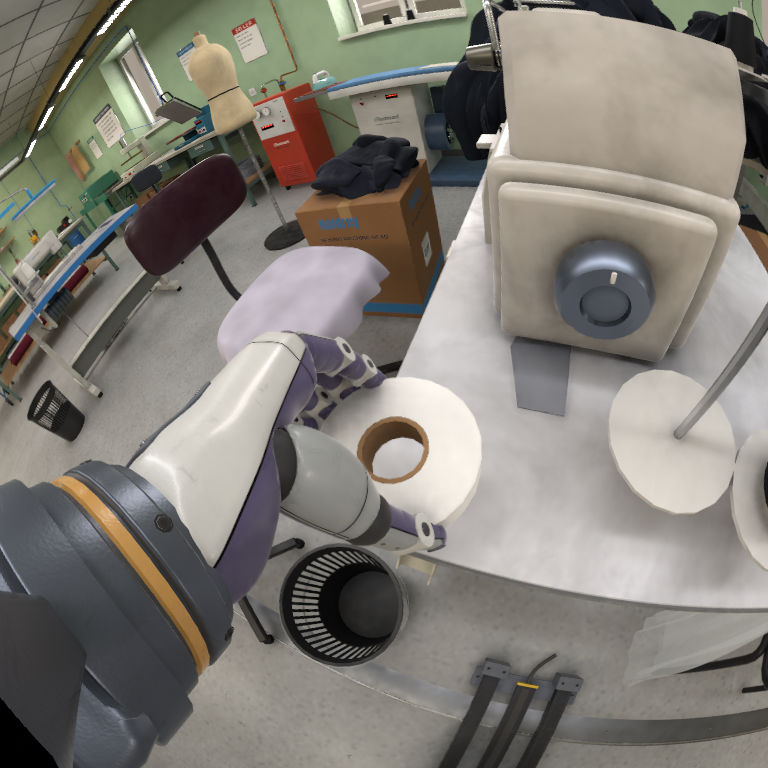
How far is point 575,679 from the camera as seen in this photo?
22.35 inches

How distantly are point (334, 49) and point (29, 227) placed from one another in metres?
6.38

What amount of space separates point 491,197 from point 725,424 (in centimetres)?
26.3

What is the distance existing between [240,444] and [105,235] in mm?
2539

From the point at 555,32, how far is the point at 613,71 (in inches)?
1.93

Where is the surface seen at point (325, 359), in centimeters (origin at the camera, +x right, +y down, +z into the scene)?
(-2.7, -1.1, 16.0)

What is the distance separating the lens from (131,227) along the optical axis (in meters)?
0.62

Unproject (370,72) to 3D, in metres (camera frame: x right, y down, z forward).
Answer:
(-0.112, -2.588, 2.090)

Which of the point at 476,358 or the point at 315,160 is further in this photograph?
the point at 315,160

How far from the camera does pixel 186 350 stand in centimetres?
181.1

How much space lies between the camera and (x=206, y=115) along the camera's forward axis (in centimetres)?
238.7

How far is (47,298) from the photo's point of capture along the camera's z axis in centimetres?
135.3

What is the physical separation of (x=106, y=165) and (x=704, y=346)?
715.6 cm

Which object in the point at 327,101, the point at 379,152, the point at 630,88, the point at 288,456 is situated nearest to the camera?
the point at 288,456

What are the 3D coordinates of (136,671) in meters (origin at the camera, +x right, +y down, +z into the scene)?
(-0.038, 0.045, 0.031)

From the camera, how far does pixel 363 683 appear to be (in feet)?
2.42

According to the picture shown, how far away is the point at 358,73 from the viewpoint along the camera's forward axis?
212.1 centimetres

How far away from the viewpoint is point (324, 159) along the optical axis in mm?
2729

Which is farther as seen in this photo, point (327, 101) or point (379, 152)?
point (327, 101)

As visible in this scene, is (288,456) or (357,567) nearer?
(288,456)

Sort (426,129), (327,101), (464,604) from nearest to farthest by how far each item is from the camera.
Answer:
(464,604) < (426,129) < (327,101)

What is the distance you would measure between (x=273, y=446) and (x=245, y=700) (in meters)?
1.26

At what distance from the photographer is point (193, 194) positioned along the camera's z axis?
0.74 m
